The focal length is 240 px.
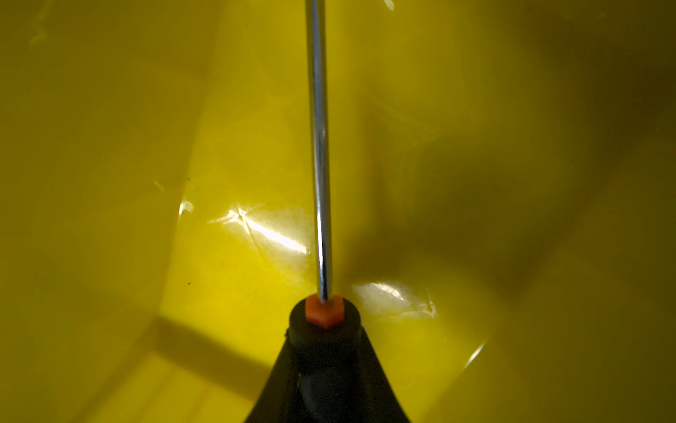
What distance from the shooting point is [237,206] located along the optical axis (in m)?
0.110

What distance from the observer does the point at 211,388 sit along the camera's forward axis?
0.468 ft

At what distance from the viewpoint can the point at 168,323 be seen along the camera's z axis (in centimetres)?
13.6

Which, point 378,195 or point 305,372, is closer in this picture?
point 305,372

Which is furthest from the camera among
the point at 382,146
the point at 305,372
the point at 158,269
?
the point at 158,269

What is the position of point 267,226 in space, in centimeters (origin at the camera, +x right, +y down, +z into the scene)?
(-2.9, 0.9, 11.1)

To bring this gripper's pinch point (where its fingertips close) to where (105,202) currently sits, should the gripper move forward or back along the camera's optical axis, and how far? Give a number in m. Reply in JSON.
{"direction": "back", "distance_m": 0.017}

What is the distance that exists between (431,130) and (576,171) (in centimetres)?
5.6

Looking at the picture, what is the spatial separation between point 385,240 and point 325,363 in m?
0.053

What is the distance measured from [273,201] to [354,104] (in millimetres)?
52

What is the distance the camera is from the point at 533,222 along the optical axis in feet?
0.315

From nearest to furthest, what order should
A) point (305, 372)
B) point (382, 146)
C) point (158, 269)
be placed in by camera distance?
point (305, 372) → point (382, 146) → point (158, 269)

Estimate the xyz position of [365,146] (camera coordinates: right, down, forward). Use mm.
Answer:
(15, -23, 96)

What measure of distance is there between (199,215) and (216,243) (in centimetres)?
1.5

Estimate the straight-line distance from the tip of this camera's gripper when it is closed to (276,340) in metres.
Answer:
0.049

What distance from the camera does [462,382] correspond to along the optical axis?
0.384 feet

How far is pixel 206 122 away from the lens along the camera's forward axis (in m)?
0.100

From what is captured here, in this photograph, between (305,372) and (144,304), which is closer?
(305,372)

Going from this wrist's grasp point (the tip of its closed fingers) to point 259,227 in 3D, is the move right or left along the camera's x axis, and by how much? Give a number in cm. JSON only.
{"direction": "left", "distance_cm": 3.2}

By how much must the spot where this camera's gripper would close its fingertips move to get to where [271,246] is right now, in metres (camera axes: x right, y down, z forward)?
(-0.026, -0.032, 0.020)

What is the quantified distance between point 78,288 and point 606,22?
194 mm

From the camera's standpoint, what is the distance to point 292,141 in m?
0.099

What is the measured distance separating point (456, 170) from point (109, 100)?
11.7cm

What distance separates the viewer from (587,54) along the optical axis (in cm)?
7.9

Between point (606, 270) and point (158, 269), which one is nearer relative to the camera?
point (606, 270)

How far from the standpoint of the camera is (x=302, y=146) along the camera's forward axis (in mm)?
99

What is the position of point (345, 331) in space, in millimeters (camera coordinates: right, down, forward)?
(6, 38, 77)
